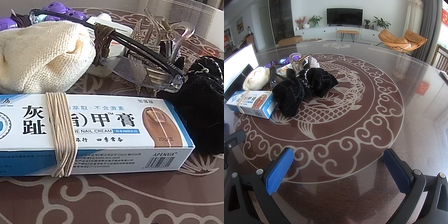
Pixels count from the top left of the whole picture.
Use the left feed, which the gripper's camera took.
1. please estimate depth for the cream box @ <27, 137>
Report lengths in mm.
108 mm
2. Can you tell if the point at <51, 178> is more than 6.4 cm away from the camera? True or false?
true
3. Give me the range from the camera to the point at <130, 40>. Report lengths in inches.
5.5 in
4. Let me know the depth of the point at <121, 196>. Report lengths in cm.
13.2 cm
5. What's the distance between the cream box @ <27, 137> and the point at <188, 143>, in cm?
8.1 cm
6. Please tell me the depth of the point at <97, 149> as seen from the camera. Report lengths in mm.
112 mm
